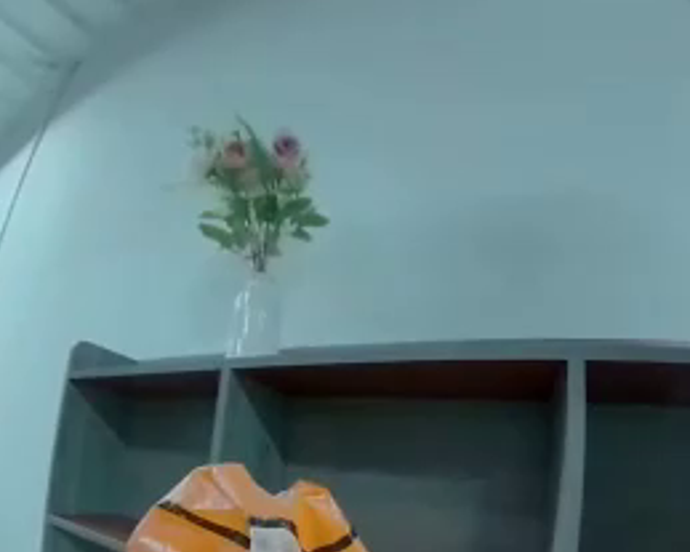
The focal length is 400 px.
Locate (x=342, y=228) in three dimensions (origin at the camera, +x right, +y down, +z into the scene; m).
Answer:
(-0.003, -0.068, 0.602)

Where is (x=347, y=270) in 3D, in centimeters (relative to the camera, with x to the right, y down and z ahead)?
(0.4, -0.8, 56.2)

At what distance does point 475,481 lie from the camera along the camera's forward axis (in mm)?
372

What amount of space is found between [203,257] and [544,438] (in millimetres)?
611

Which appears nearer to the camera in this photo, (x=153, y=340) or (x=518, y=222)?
(x=518, y=222)

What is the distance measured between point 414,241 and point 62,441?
1.884ft

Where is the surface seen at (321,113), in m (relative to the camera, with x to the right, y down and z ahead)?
(-0.038, -0.294, 0.759)

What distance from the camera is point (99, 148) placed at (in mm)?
1184

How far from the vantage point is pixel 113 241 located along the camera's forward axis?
2.924ft

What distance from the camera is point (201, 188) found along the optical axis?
493 millimetres

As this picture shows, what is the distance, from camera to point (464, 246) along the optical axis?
51.5 cm

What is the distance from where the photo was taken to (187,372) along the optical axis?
0.417 metres

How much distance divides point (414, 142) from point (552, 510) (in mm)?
526

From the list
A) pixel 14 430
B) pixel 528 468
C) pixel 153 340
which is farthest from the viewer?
pixel 14 430

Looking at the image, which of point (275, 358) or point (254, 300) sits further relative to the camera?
point (254, 300)

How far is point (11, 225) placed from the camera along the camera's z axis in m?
1.324

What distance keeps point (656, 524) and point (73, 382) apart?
2.462ft

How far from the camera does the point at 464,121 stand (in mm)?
618

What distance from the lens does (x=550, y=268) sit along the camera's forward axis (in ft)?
1.517

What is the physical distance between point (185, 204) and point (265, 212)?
0.403 meters

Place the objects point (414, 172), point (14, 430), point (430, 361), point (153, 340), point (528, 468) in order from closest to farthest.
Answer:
point (430, 361) < point (528, 468) < point (414, 172) < point (153, 340) < point (14, 430)

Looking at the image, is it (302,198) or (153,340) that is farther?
(153,340)

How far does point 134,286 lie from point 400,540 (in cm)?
69.8
